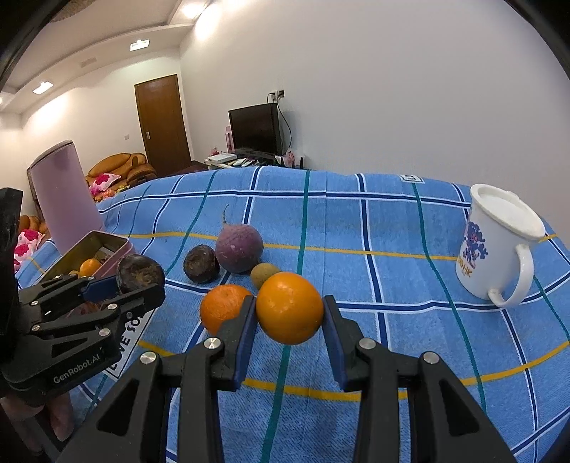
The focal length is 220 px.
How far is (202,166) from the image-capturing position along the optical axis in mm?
3660

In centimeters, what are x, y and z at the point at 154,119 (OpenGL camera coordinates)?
(-253.8, 239.1, -305.9)

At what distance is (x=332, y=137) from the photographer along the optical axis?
4.347ft

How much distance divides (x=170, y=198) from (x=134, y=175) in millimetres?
3272

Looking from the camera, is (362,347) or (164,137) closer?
(362,347)

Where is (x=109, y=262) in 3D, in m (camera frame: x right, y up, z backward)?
(-0.204, -0.019, -0.187)

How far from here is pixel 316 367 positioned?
13.8 cm

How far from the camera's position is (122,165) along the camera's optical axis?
275.9 cm

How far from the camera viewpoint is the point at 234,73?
176.5cm

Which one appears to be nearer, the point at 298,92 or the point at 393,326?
the point at 393,326

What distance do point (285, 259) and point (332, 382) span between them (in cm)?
14.1

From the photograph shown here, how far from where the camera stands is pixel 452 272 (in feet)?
0.651

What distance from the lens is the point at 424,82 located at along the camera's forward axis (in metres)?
0.687

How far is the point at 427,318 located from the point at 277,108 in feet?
5.618

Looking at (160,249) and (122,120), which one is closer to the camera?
(160,249)

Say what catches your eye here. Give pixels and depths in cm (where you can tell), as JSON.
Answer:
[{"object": "tall pink container", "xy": [66, 192]}, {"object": "white mug", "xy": [498, 245]}, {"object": "blue plaid cloth", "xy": [356, 214], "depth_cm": 26.2}]

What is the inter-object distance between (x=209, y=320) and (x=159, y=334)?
0.067 metres

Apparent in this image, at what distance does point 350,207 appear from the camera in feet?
0.868
